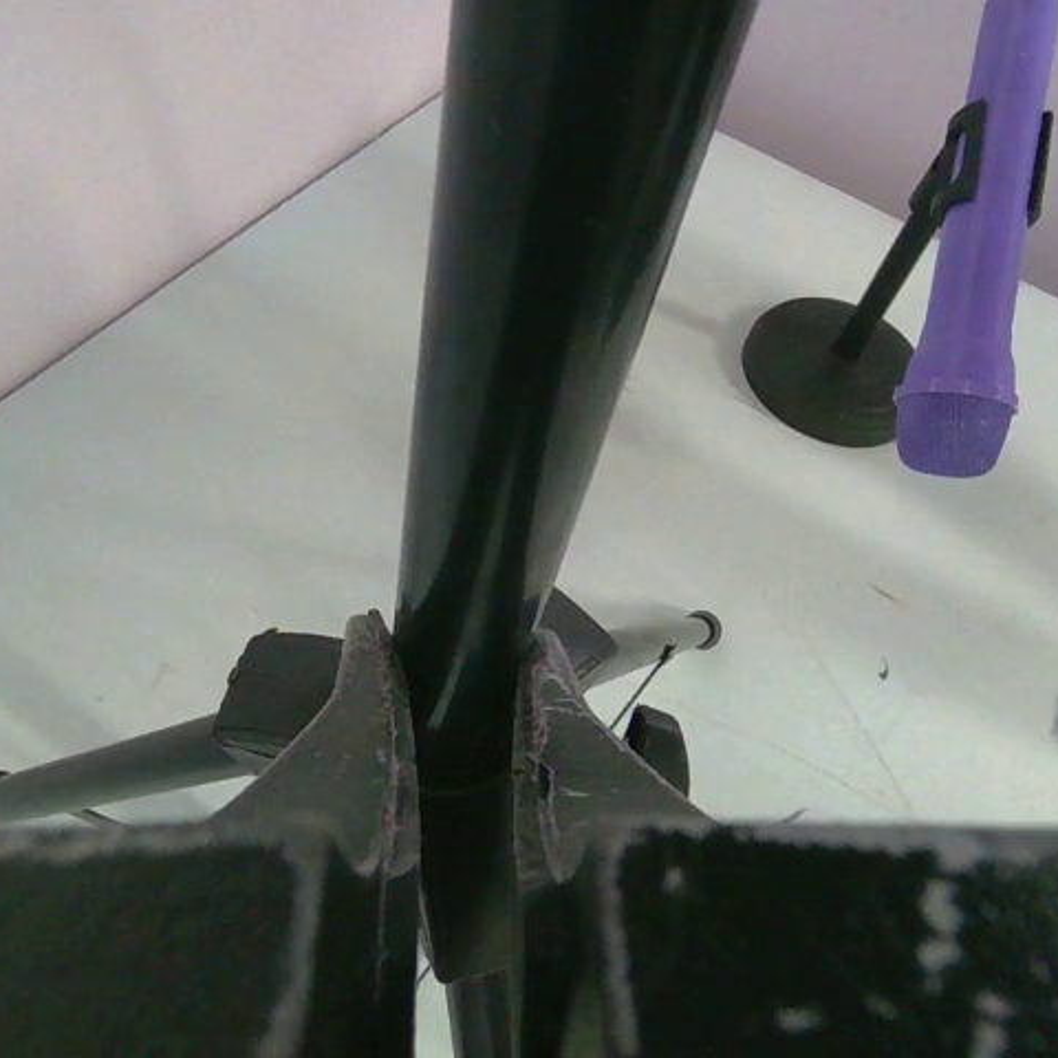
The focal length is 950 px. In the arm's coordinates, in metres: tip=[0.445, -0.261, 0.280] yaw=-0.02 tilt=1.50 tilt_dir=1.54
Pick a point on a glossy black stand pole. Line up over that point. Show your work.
Glossy black stand pole: at (587, 78)
Where the gripper would land: (410, 977)
Offset right in the image ≈ -0.005 m (as if seen from straight overhead; perspective puts the point's pixel right of the landing spot)
Offset up in the image ≈ -0.019 m (as if seen from straight overhead; perspective puts the point's pixel above the landing spot)
Image right, in the arm's axes = (cos(yaw), sin(yaw)) = (cos(-0.02), sin(-0.02)) = (1.000, -0.020)
Image up, in the arm's axes = (-sin(yaw), cos(yaw)) = (0.020, 1.000)
Move = offset right × image right + offset up × image up = -0.005 × (1.000, -0.020) + (-0.019) × (0.020, 1.000) = (-0.005, -0.019) m
New position = tip + move = (0.445, -0.261) + (-0.005, -0.019) = (0.440, -0.280) m
Distance to move = √((-0.005)² + (-0.019)²) = 0.01965 m
Lined up to begin with (within 0.02 m)? 0.01965 < 0.02, so yes
